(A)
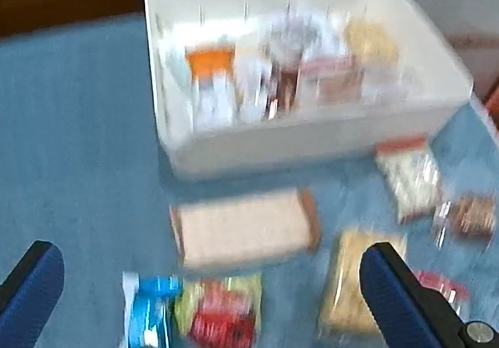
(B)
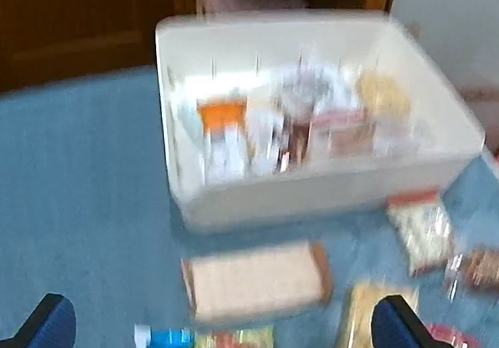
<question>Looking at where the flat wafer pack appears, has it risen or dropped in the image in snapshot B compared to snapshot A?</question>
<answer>Dropped</answer>
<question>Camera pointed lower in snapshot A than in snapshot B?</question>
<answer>Yes</answer>
